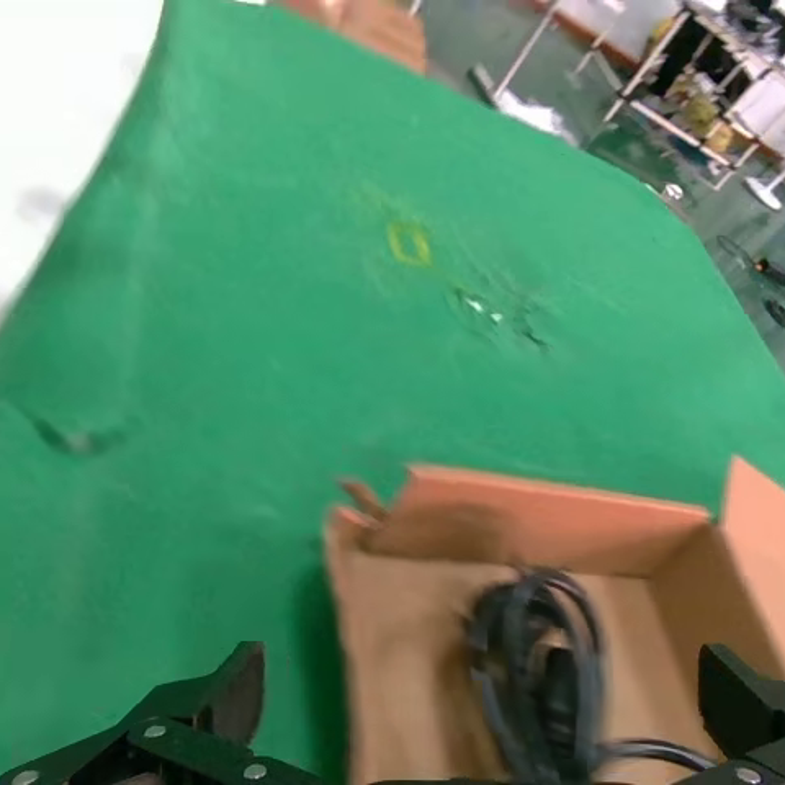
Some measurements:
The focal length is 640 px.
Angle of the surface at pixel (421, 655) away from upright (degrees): 89
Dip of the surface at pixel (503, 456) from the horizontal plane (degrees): 0
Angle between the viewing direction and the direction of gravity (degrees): 48
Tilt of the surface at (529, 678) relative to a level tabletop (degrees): 32
